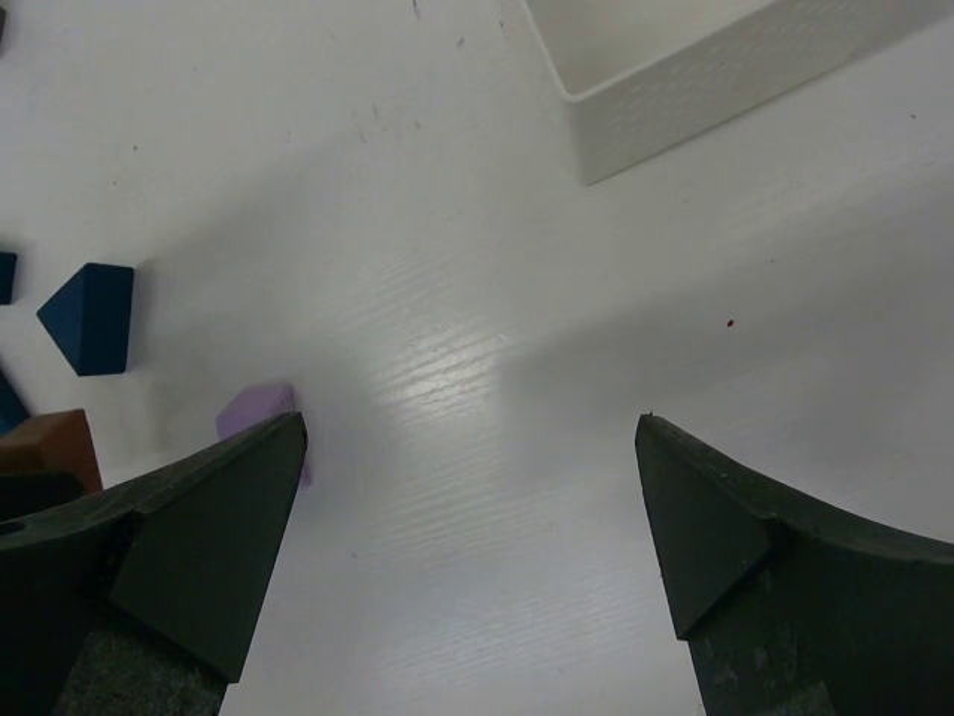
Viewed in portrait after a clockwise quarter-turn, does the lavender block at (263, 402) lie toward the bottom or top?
top
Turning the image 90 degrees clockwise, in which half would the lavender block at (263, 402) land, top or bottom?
top
